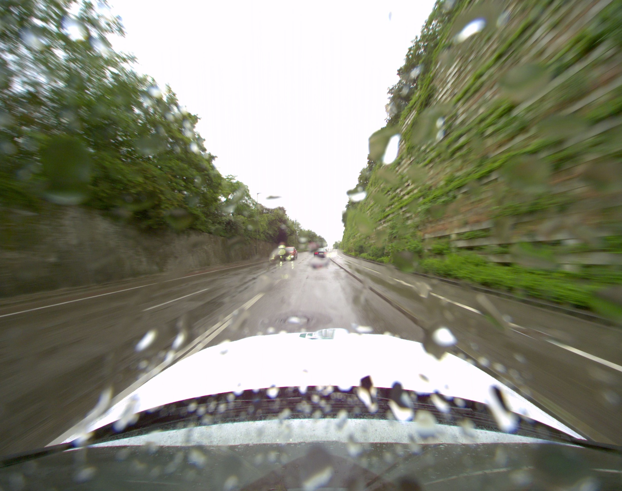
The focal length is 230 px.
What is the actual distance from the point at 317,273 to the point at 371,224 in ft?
48.6

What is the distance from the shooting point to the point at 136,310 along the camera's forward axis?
228 inches

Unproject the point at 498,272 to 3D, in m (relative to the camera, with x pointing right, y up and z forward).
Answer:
(5.34, -0.83, 6.78)

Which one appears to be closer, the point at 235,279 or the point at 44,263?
the point at 44,263

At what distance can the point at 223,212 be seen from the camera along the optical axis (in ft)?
74.4

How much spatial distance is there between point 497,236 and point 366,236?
1876cm

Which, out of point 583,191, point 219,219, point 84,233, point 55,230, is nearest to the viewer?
point 583,191

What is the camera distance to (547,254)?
5.99 m

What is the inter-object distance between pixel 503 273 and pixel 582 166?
302 centimetres

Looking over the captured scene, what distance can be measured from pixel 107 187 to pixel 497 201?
15459 millimetres

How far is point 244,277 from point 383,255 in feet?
38.8

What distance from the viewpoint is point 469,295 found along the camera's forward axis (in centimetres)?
618

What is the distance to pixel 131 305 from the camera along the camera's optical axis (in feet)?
21.0

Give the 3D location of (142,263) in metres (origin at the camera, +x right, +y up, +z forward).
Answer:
(-8.52, -0.93, 11.50)

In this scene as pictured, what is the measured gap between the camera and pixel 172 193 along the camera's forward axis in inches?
520

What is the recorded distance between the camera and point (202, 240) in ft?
56.9

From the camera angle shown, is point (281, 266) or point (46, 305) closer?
point (46, 305)

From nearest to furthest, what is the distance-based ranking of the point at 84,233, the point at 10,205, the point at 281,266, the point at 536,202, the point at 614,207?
the point at 614,207
the point at 536,202
the point at 10,205
the point at 84,233
the point at 281,266

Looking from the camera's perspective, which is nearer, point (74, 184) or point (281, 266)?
point (74, 184)

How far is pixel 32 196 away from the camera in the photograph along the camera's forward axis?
7700mm

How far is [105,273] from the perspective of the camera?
9.58m

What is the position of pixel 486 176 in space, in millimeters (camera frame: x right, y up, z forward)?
(6462, 2546, 8806)

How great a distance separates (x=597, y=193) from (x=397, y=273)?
7.27 m
